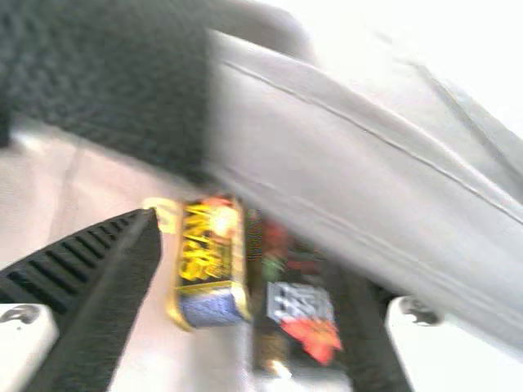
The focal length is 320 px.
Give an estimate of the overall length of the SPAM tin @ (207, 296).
In the real world, the longest dimension of the SPAM tin @ (207, 296) is about 9.2 centimeters.

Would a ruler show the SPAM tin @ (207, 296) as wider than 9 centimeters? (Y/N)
N

